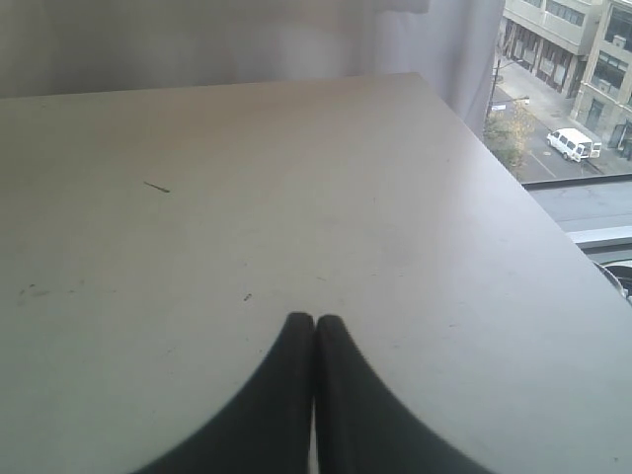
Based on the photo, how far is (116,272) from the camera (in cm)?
36.7

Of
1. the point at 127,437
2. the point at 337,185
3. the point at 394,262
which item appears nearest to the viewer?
the point at 127,437

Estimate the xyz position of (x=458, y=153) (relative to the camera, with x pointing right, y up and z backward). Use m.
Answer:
(0.145, 0.061, -0.493)

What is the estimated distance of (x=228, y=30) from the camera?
64.0cm

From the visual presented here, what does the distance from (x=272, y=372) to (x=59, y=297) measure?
0.314 meters

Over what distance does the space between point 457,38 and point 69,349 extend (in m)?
0.608

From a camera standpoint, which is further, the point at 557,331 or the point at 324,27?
the point at 324,27

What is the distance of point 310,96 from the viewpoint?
2.056 feet

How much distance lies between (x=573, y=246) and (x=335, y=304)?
19.1 cm

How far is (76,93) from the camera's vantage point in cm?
66.9

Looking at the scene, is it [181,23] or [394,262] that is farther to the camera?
[181,23]

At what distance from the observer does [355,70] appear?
693 mm

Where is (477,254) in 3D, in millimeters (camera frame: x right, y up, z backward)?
(122, -30, -368)

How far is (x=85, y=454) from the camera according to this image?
253mm

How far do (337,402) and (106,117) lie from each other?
1.963ft

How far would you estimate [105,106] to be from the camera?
2.054ft

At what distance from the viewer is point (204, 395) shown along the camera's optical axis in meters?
0.278

